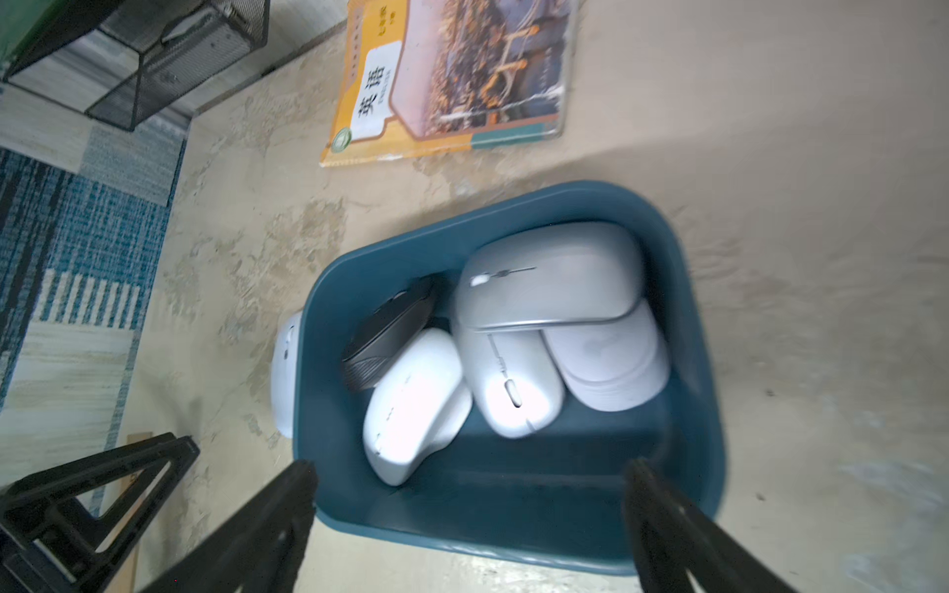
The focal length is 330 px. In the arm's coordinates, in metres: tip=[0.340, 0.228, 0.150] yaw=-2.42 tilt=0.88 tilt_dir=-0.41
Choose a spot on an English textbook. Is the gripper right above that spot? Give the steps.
English textbook: at (451, 77)
Spot straight below the gripper: (569, 442)
Offset right in the picture: about -0.075 m
Offset up in the picture: about 0.282 m
Picture right, in the arm's axes = (cos(yaw), sin(yaw)) = (cos(-2.42), sin(-2.42)) = (-0.751, -0.661)
Picture up, in the arm's axes = (-sin(yaw), cos(yaw)) = (0.661, -0.751)
Move = offset right * picture right + offset up * picture up = -0.075 * (-0.751, -0.661) + 0.282 * (0.661, -0.751) = (0.243, -0.162) m
New position = tip + move = (0.340, 0.228) + (0.243, -0.162) = (0.583, 0.066) m
Distance to move = sqrt(0.243^2 + (-0.162)^2) = 0.292 m
Lined up (within 0.02 m)? 0.292 >= 0.02, so no
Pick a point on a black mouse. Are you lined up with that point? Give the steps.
Black mouse: at (391, 334)
Spot straight below the gripper: (569, 442)
Offset right in the picture: about -0.108 m
Offset up in the picture: about 0.064 m
Picture right, in the arm's axes = (cos(yaw), sin(yaw)) = (cos(-2.42), sin(-2.42)) = (-0.751, -0.661)
Picture up, in the arm's axes = (-sin(yaw), cos(yaw)) = (0.661, -0.751)
Move = offset right * picture right + offset up * picture up = -0.108 * (-0.751, -0.661) + 0.064 * (0.661, -0.751) = (0.123, 0.023) m
New position = tip + move = (0.340, 0.228) + (0.123, 0.023) = (0.463, 0.251) m
Distance to move = sqrt(0.123^2 + 0.023^2) = 0.125 m
Lined up (within 0.02 m)? 0.125 >= 0.02, so no
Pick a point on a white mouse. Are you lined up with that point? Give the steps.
White mouse: at (282, 374)
Spot straight below the gripper: (569, 442)
Offset right in the picture: about -0.254 m
Offset up in the picture: about 0.045 m
Picture right, in the arm's axes = (cos(yaw), sin(yaw)) = (cos(-2.42), sin(-2.42)) = (-0.751, -0.661)
Picture up, in the arm's axes = (-sin(yaw), cos(yaw)) = (0.661, -0.751)
Move = offset right * picture right + offset up * picture up = -0.254 * (-0.751, -0.661) + 0.045 * (0.661, -0.751) = (0.220, 0.134) m
New position = tip + move = (0.340, 0.228) + (0.220, 0.134) = (0.560, 0.362) m
Distance to move = sqrt(0.220^2 + 0.134^2) = 0.258 m
Lined up (within 0.02 m)? 0.258 >= 0.02, so no
